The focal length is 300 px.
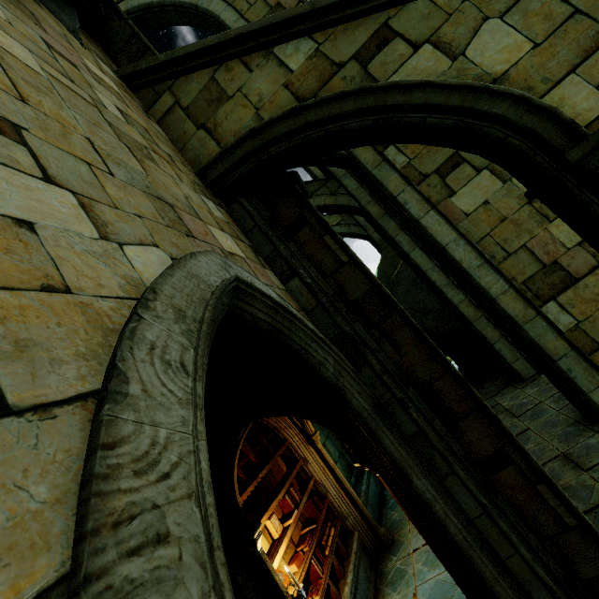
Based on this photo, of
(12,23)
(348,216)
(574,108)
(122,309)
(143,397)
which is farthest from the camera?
(348,216)

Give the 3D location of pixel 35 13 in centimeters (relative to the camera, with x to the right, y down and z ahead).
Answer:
(-306, -331, 347)

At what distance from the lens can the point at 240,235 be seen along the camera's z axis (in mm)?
4148

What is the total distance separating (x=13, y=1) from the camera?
311cm

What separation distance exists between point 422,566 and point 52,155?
8937 mm

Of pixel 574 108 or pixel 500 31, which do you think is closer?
pixel 574 108

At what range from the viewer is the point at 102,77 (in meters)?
4.02

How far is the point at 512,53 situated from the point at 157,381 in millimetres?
4947

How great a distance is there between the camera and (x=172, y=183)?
3.20 meters

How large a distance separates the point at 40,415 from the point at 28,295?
1.39 feet

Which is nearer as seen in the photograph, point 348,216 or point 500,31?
point 500,31

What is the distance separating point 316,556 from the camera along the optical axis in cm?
628

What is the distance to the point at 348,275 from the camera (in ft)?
13.5

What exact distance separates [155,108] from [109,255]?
189 inches

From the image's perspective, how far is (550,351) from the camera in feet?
21.7

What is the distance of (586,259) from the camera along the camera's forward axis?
6.61m

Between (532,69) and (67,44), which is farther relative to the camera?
(67,44)

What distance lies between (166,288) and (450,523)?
3.84 meters

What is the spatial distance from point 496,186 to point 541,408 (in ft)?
20.3

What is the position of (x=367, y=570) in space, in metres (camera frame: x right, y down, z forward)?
(1.60, 6.41, 7.08)

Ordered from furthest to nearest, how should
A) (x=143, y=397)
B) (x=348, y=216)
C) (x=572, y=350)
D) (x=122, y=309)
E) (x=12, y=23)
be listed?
(x=348, y=216) > (x=572, y=350) > (x=12, y=23) > (x=122, y=309) > (x=143, y=397)

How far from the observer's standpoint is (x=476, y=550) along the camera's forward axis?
3.21 meters

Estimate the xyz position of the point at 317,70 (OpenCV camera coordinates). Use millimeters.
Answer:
(253, -3173, 4152)
